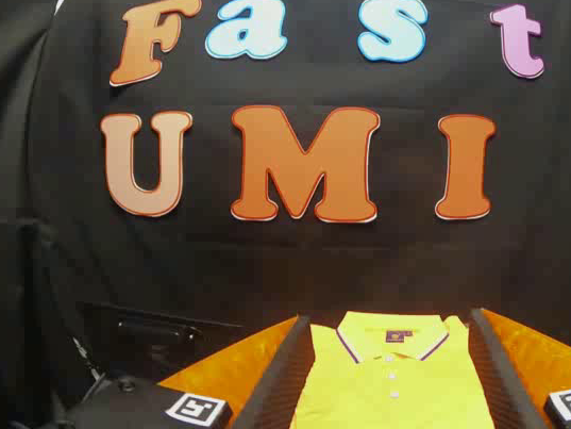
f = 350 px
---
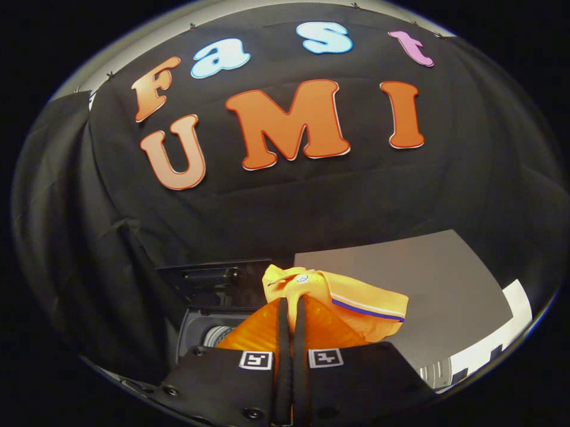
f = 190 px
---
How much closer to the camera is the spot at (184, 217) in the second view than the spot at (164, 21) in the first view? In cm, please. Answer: 13.1 centimeters
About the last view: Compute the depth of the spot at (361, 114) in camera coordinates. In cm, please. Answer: 55.1 centimeters
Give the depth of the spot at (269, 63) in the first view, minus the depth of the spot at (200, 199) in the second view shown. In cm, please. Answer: 13.8 centimeters
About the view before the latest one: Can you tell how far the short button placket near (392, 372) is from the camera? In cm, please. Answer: 39.2 centimeters
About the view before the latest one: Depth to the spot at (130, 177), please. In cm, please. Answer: 97.5 centimeters
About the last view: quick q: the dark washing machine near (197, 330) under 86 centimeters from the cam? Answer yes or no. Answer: yes
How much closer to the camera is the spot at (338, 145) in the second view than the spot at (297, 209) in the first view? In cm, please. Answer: 29.4 centimeters
